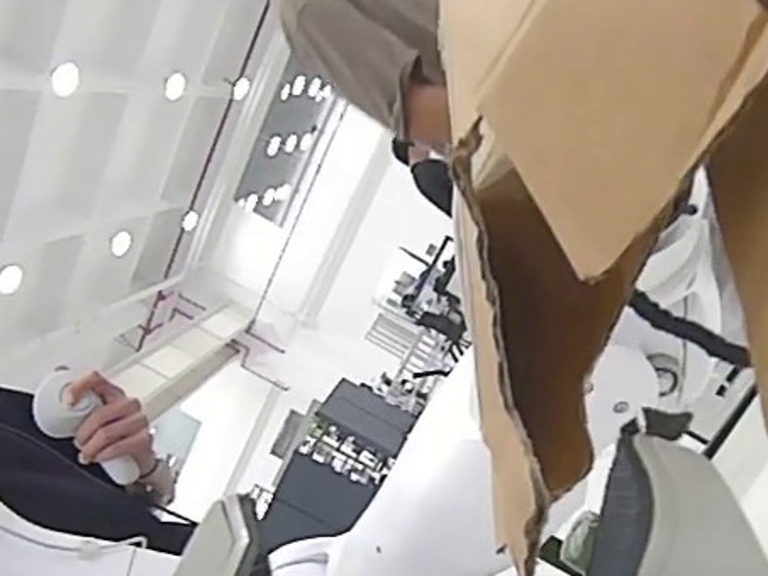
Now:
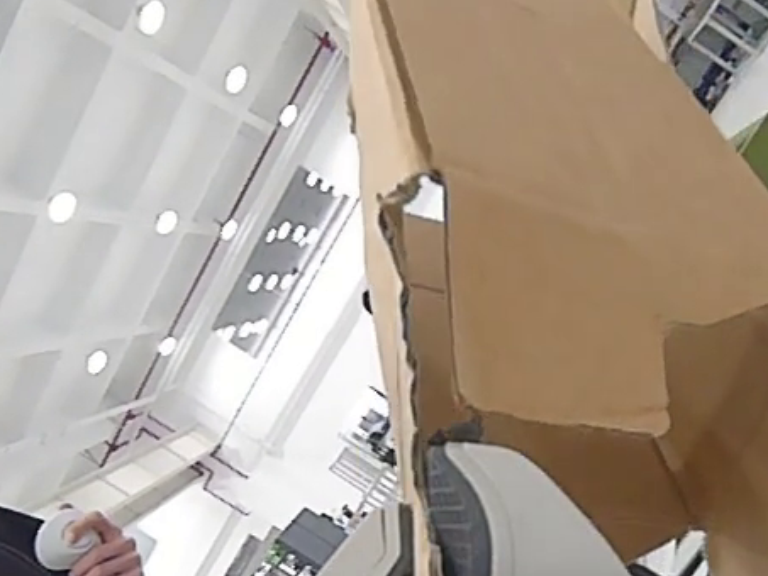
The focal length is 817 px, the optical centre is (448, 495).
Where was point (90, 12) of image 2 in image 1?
out of view
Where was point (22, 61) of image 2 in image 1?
out of view
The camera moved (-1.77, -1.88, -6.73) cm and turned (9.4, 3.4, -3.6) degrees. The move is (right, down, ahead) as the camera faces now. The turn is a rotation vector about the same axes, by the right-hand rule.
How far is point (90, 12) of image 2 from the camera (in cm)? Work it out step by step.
Match in image 1: out of view, so can't triangulate
Depth by eye ~ 483.1 cm
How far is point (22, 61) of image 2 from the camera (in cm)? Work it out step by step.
Match in image 1: out of view, so can't triangulate
Depth by eye ~ 451.8 cm
